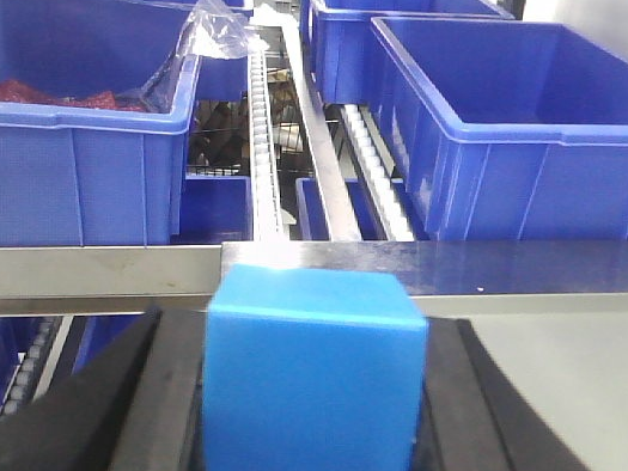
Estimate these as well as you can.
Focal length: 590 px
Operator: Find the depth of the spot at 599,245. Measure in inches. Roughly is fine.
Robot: approximately 27 inches
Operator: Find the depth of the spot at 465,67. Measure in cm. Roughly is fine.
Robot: approximately 101 centimetres
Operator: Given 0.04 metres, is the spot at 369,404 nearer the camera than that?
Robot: no
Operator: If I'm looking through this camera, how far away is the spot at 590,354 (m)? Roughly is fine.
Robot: approximately 0.49 metres
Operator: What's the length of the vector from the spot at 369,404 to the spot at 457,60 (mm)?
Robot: approximately 991 millimetres
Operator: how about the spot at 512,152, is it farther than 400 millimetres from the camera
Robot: yes
